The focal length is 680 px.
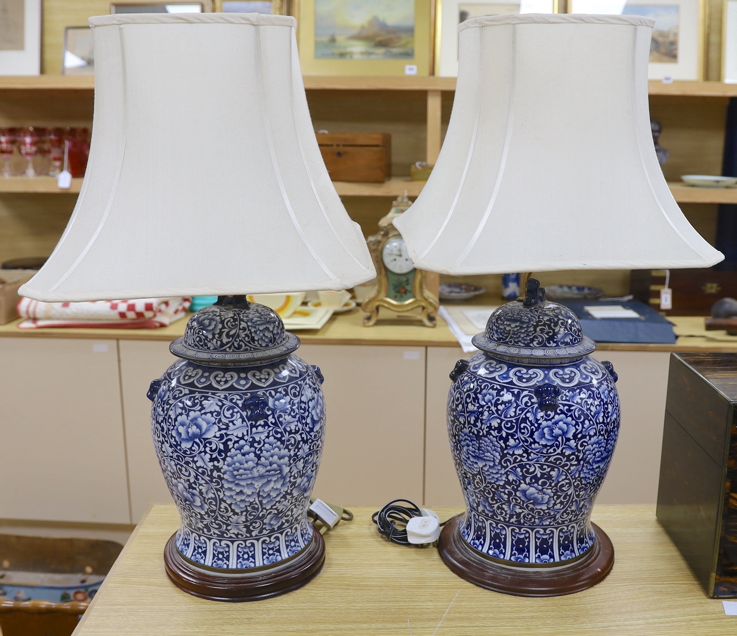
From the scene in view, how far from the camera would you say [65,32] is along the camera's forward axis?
7.77 ft

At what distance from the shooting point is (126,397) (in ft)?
6.76

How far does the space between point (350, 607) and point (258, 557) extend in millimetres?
143

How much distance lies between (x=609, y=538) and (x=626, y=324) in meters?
1.09

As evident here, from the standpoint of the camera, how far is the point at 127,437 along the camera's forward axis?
208cm

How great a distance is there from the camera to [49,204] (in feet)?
8.41

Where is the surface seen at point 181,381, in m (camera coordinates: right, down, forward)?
(-0.24, 0.08, 0.88)

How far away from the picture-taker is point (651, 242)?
0.77m

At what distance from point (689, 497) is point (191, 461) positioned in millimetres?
702

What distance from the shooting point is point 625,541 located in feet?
3.41

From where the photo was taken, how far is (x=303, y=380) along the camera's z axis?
2.97 feet

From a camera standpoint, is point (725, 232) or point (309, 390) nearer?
point (309, 390)

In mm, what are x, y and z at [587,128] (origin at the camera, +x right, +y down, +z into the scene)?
(250, -216, 774)

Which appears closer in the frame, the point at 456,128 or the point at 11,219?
the point at 456,128

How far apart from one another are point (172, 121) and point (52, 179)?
1710 mm

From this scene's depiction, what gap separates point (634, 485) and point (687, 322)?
58cm

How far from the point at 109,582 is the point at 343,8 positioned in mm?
1870

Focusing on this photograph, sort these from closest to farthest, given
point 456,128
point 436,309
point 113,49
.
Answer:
point 113,49 → point 456,128 → point 436,309

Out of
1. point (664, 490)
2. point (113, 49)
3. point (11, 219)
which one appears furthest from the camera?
point (11, 219)

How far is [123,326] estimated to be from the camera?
2084 mm

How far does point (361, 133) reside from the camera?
2176 millimetres

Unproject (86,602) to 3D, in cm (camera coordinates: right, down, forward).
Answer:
(-69, 69, 165)

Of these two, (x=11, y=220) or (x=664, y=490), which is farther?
(x=11, y=220)
